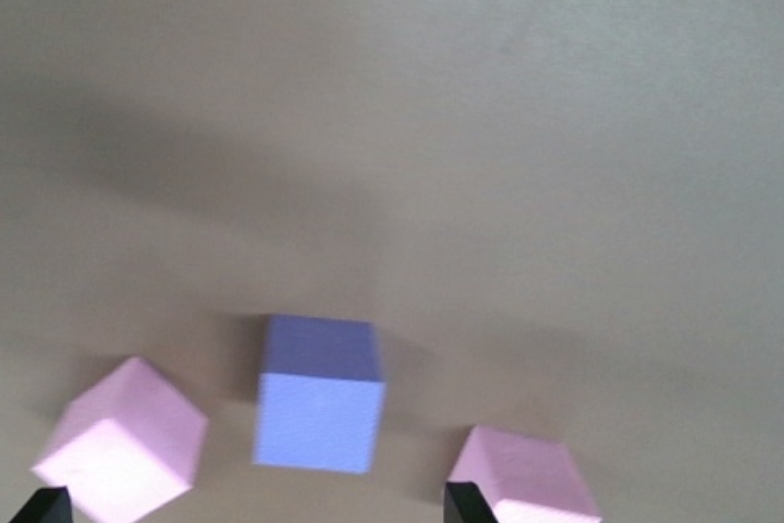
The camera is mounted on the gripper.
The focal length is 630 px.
Prompt: From this vantage point, how far off is the loose purple block at x=320, y=393?
Response: About 32.1 cm

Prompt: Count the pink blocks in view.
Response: There are two pink blocks.

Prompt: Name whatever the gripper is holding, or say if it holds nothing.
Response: Nothing

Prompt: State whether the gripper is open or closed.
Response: Open

Prompt: Width of the loose purple block at x=320, y=393 please.
Response: About 6.4 cm

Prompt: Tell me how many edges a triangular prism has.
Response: A triangular prism has nine edges.

